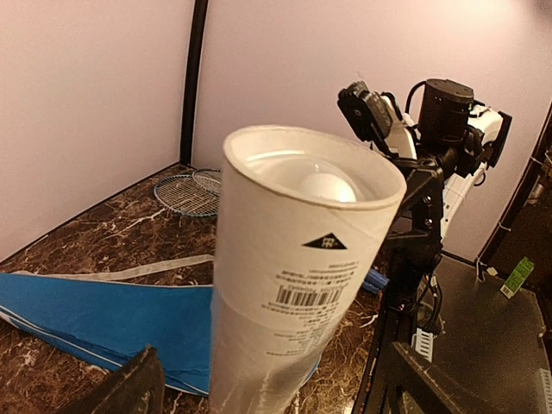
The gap between the jaw tips and the white shuttlecock at column 326, row 185 is about 67 millimeters.
